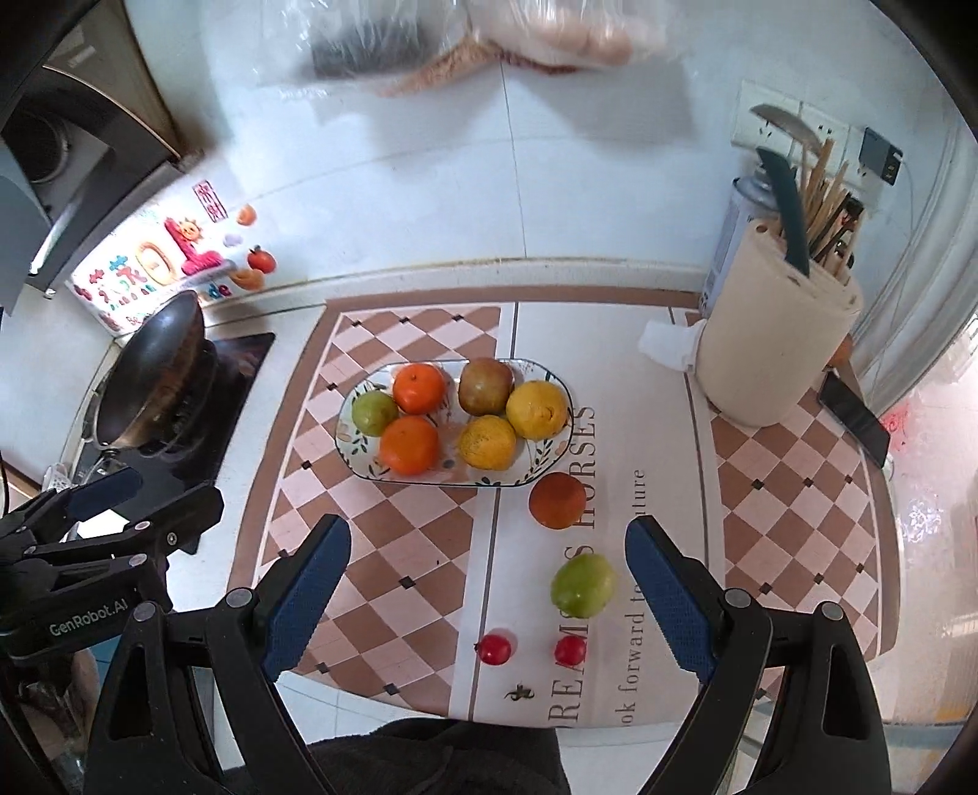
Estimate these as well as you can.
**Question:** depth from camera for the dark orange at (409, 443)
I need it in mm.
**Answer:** 378 mm

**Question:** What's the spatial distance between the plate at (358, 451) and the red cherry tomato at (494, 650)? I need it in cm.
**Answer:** 26.9 cm

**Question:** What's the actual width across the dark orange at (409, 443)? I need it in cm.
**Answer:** 6.3 cm

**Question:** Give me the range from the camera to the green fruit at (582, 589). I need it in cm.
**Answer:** 29.2 cm

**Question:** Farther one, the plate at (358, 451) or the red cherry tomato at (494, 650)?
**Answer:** the plate

